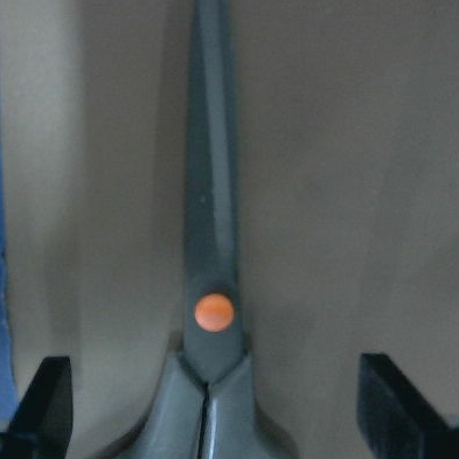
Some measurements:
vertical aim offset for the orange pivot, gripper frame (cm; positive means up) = 3.6
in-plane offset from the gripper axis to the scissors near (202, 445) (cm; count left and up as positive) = 0.3, -1.1
